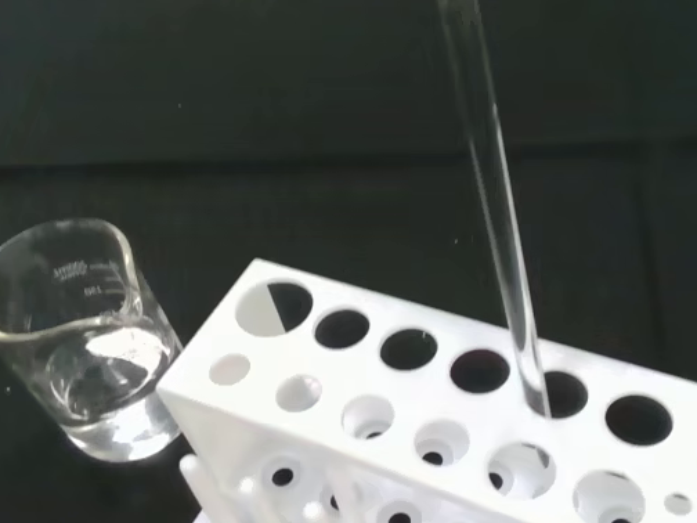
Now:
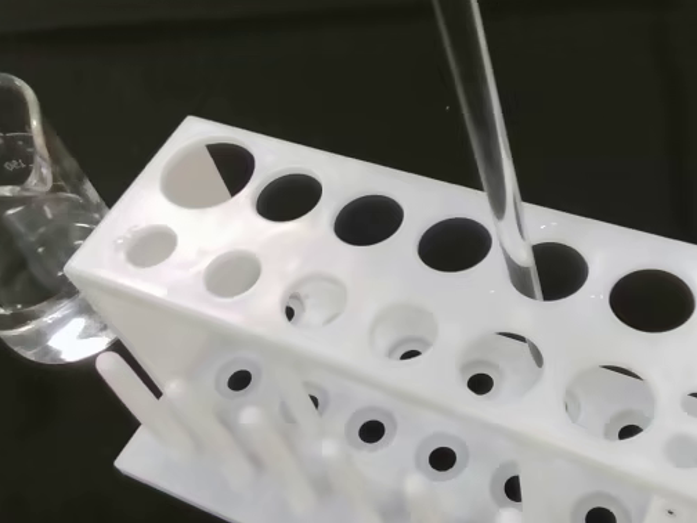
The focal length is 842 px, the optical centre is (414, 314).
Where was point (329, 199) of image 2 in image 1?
[376, 332]
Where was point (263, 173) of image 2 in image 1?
[320, 309]
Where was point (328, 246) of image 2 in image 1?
[377, 371]
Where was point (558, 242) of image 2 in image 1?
[563, 371]
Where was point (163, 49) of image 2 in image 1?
[205, 182]
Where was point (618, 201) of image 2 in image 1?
[603, 324]
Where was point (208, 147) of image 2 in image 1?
[270, 285]
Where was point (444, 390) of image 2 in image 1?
[475, 491]
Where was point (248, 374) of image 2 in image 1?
[290, 471]
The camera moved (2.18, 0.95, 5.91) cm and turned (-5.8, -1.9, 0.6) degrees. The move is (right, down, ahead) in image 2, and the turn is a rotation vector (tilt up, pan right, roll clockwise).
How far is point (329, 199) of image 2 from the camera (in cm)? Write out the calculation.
Same point in image 1: (376, 332)
Lens distortion: small
Without the rotation = (376, 332) rotated by (5.8, 1.9, -0.6) degrees = (404, 247)
Shift in x = 404 − 329 = 75 px
Pixels from centre = 404 − 414 = -10 px
Depth = (focal length × move right − pixels from centre × move ahead) / shift = (842 × 2.18 − (-10) × 5.91) / 75 = (1835.56 − (-59.1)) / 75 = 1894.66 / 75 = 25.3 cm
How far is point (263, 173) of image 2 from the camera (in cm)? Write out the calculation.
Same point in image 1: (320, 309)
Lens distortion: small
Without the rotation = (320, 309) rotated by (5.8, 1.9, -0.6) degrees = (347, 224)
Shift in x = 347 − 263 = 84 px
Pixels from centre = 347 − 414 = -67 px
Depth = (focal length × move right − pixels from centre × move ahead) / shift = (842 × 2.18 − (-67) × 5.91) / 84 = (1835.56 − (-395.97)) / 84 = 2231.53 / 84 = 26.6 cm
